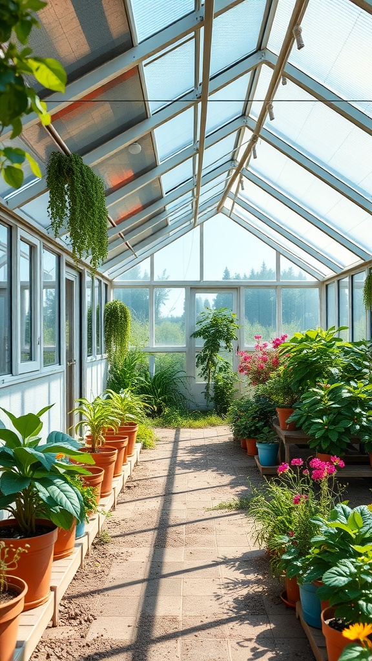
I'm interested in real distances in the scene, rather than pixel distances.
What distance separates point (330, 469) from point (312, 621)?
2.53 ft

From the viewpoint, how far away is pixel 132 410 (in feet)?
19.4

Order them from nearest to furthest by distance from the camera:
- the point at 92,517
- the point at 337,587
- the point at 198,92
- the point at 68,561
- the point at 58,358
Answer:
the point at 337,587, the point at 68,561, the point at 92,517, the point at 198,92, the point at 58,358

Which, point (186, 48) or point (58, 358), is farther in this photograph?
point (58, 358)

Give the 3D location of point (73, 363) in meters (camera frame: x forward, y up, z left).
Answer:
(6.31, -0.39, 1.31)

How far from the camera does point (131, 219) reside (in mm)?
6539

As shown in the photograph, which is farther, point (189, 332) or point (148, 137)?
point (189, 332)

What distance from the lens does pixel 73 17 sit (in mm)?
2723

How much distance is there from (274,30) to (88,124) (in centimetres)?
174

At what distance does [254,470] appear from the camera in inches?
232

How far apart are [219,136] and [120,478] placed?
145 inches

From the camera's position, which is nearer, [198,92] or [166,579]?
[166,579]

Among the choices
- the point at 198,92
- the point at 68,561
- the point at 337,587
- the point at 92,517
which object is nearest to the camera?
the point at 337,587

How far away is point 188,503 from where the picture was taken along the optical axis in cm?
474

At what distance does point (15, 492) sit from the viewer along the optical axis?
2.44 m

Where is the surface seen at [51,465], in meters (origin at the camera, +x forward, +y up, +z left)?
(2.70, -0.68, 0.67)

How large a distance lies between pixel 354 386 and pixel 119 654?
323cm

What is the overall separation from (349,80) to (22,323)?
3214 mm

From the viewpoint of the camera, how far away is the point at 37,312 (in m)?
4.54

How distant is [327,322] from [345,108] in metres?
5.54

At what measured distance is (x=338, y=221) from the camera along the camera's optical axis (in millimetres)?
6965

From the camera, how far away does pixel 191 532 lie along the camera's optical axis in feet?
13.2

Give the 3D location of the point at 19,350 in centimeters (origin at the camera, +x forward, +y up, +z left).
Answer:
(395, -14, 123)
